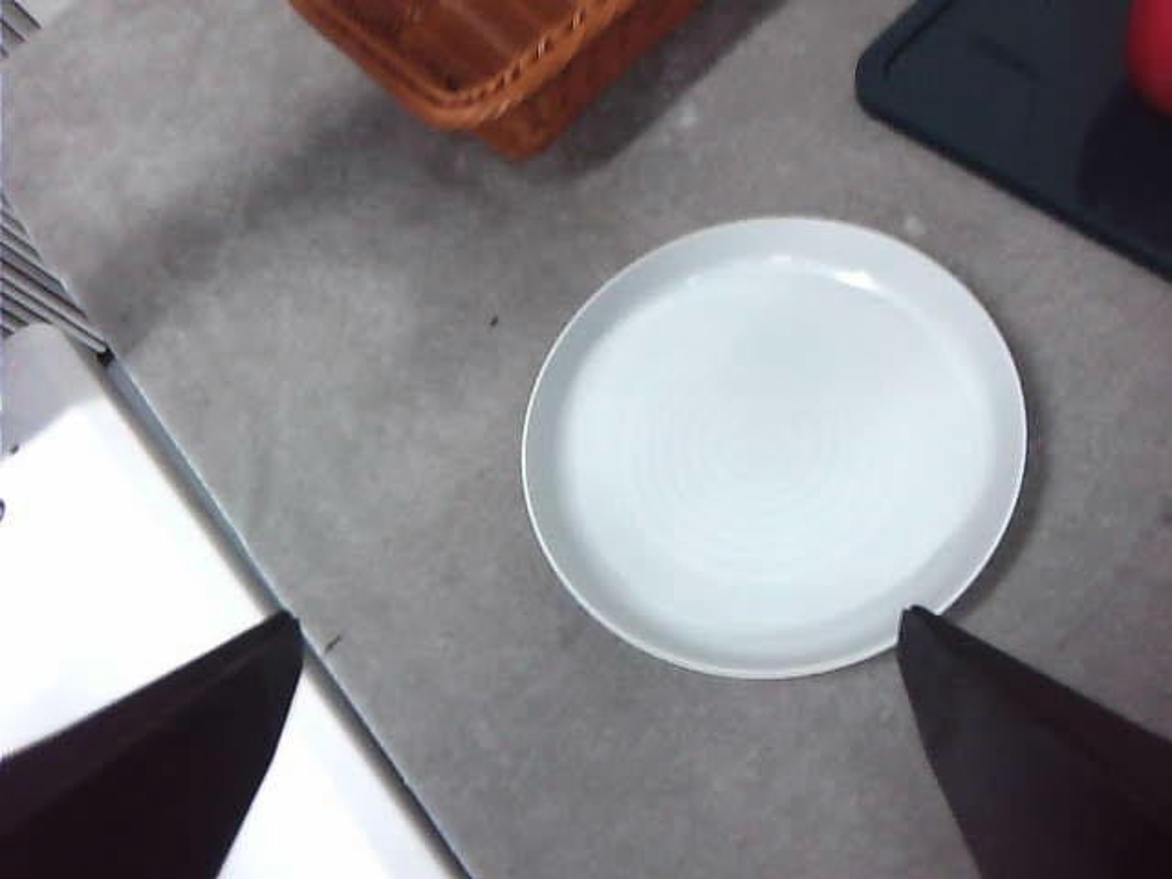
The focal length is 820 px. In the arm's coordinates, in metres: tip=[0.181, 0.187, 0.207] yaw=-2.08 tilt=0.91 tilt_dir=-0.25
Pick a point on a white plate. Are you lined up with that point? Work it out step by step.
White plate: at (770, 442)
Going straight down, the gripper lands at: (774, 778)
Gap right in the picture ≈ 0.012 m
Gap up in the picture ≈ 0.120 m
Picture right, in the arm's axes = (cos(yaw), sin(yaw)) = (cos(-2.08), sin(-2.08)) = (-0.487, -0.873)
Picture up, in the arm's axes = (-sin(yaw), cos(yaw)) = (0.873, -0.487)
Move = gap right × picture right + gap up × picture up = 0.012 × (-0.487, -0.873) + 0.120 × (0.873, -0.487) = (0.099, -0.069) m
Target = tip + move = (0.181, 0.187) + (0.099, -0.069) = (0.280, 0.118) m
Distance to move = √(0.099² + (-0.069)²) = 0.121 m
Lined up (within 0.02 m)? 0.121 ≥ 0.02, so no
